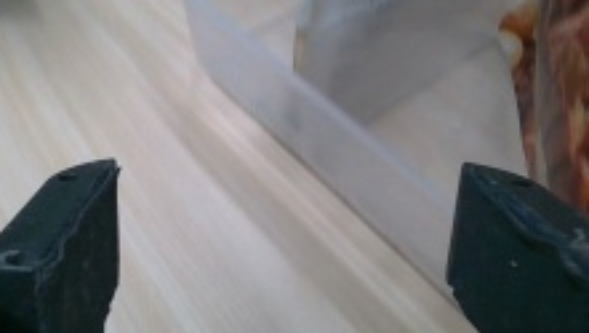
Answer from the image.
Operator: Give me the depth of point <331, 113>.
Robot: I'd estimate 0.186 meters.
Operator: Give the depth of point <523, 17> relative to the camera.
Robot: Depth: 0.263 meters.
Operator: If you stretched a string from point <331, 113> straight to point <398, 270>, how long would it be?
Robot: Roughly 0.062 meters.
Operator: Which has the larger distance to the camera, point <51, 294> or point <398, 270>?
Robot: Point <398, 270> is further.
